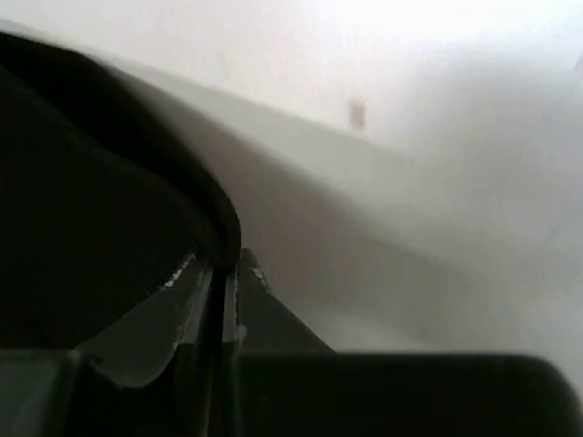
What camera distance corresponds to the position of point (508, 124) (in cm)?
19.0

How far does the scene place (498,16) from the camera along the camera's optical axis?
0.600 ft

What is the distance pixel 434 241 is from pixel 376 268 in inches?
0.98

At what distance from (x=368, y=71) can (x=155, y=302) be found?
13.3 centimetres

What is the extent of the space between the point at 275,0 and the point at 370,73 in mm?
46

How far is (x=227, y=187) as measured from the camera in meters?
0.23

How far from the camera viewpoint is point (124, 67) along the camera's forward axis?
0.780ft

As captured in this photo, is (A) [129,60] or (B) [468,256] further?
(A) [129,60]

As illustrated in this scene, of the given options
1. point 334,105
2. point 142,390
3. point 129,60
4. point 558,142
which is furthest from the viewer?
point 129,60

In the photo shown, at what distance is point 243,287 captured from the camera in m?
0.11

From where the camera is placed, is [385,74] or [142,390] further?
[385,74]

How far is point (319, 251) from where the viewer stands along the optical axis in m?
0.23

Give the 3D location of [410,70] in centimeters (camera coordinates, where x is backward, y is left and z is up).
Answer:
(-19.7, -4.2, 5.2)

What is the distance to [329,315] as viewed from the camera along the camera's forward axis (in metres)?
0.23

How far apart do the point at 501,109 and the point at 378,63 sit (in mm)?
45

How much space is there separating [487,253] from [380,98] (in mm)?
67

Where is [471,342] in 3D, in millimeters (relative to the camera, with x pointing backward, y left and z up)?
(-214, -67, -46)

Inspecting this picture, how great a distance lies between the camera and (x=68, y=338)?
204mm

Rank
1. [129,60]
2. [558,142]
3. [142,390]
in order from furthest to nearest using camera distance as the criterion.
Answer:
[129,60] → [558,142] → [142,390]

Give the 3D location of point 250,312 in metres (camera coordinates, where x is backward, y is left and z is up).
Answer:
(-0.097, 0.007, -0.016)

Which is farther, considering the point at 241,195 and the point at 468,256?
the point at 241,195

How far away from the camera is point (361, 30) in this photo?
19.9 centimetres
